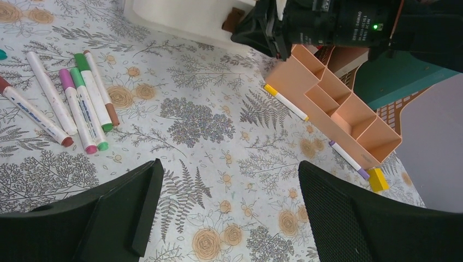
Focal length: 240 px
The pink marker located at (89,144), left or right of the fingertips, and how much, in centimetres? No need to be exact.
17 to the left
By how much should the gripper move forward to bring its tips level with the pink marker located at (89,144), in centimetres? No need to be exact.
9
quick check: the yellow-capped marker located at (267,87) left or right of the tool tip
right
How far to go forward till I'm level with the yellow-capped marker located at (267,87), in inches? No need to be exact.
13
